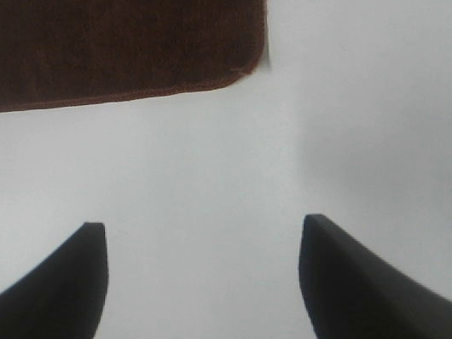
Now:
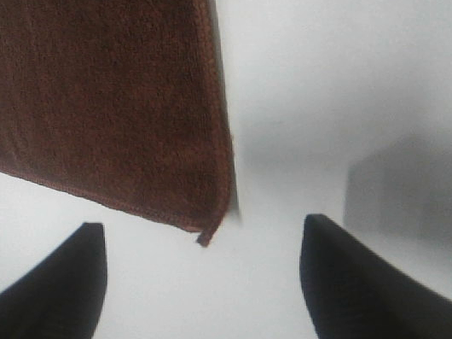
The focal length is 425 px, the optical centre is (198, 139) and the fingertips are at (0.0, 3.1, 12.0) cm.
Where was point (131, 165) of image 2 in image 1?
[171, 48]
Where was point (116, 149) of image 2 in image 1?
[156, 39]
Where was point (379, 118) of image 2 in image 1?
out of view
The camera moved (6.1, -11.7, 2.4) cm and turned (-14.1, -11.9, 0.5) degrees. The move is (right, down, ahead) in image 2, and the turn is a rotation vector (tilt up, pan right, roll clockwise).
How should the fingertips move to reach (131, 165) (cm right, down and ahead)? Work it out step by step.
Same point in image 1: (171, 48)
Lens distortion: small
Corrected for the turn = (171, 48) rotated by (14.1, 11.9, -0.5) degrees = (260, -72)
Disparity in y = -72 − 165 = -237 px
Pixels from centre = -72 − 139 = -211 px
Depth = (focal length × move down − pixels from centre × move ahead) ÷ disparity = (425 × (-11.7) − (-211) × 2.4) ÷ (-237) = (-4972.5 − (-506.4)) ÷ (-237) = -4466.1 ÷ (-237) = 18.8 cm
Right of the camera = (x − centre x) × depth ÷ focal length = (131 − 198) × 18.8 ÷ 425 = -3.0 cm
Down from the camera = (y − centre y) × depth ÷ focal length = (165 − 139) × 18.8 ÷ 425 = 1.2 cm
Offset = (right, down, depth) − fingertips = (-3.0, 1.2, 18.8) − (0.0, 3.1, 12.0) = (-3.0, -1.9, 6.8) cm
Is that point where the fingertips would close? no
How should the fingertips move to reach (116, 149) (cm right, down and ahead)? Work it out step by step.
Same point in image 1: (156, 39)
Lens distortion: small
Corrected for the turn = (156, 39) rotated by (14.1, 11.9, -0.5) degrees = (244, -81)
Disparity in y = -81 − 149 = -230 px
Pixels from centre = -81 − 139 = -220 px
Depth = (focal length × move down − pixels from centre × move ahead) ÷ disparity = (425 × (-11.7) − (-220) × 2.4) ÷ (-230) = (-4972.5 − (-528)) ÷ (-230) = -4444.5 ÷ (-230) = 19.3 cm
Right of the camera = (x − centre x) × depth ÷ focal length = (116 − 198) × 19.3 ÷ 425 = -3.7 cm
Down from the camera = (y − centre y) × depth ÷ focal length = (149 − 139) × 19.3 ÷ 425 = 0.5 cm
Offset = (right, down, depth) − fingertips = (-3.7, 0.5, 19.3) − (0.0, 3.1, 12.0) = (-3.7, -2.6, 7.3) cm
Is that point where the fingertips would close? no
